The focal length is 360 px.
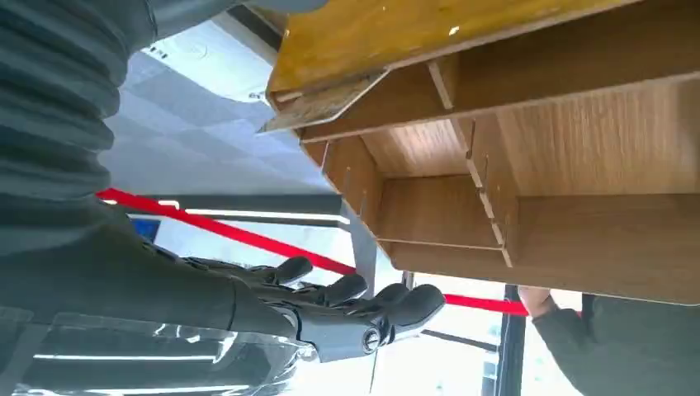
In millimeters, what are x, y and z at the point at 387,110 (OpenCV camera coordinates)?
(19, -46, 185)

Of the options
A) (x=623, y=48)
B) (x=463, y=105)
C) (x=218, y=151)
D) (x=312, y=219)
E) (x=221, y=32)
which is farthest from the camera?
(x=312, y=219)

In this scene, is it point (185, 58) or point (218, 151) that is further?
point (218, 151)

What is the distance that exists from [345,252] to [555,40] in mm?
3126

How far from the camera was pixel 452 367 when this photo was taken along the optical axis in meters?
3.296

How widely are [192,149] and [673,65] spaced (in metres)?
3.190

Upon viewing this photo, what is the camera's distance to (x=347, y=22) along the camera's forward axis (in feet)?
0.589

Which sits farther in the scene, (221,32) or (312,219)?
(312,219)

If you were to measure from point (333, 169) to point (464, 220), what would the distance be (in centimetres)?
9.5

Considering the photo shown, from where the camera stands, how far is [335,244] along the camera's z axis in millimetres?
3303

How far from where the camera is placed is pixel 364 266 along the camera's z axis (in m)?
1.310

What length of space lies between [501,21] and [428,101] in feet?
0.170

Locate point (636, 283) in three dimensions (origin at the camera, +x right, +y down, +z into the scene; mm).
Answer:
(157, 45, 193)

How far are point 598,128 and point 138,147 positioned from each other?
144.10 inches

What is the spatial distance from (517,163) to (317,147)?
0.128 meters

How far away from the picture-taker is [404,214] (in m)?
0.270

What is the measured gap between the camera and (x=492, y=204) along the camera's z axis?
0.199 meters

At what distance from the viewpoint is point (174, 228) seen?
465.9 cm

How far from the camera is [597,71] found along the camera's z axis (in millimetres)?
128

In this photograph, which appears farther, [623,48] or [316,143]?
[316,143]

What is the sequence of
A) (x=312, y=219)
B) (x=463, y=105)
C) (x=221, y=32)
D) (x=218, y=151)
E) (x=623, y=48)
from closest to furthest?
1. (x=623, y=48)
2. (x=463, y=105)
3. (x=221, y=32)
4. (x=218, y=151)
5. (x=312, y=219)

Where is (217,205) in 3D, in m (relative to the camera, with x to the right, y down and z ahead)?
(-1.625, 0.054, 4.359)

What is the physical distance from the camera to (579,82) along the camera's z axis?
13.0 centimetres
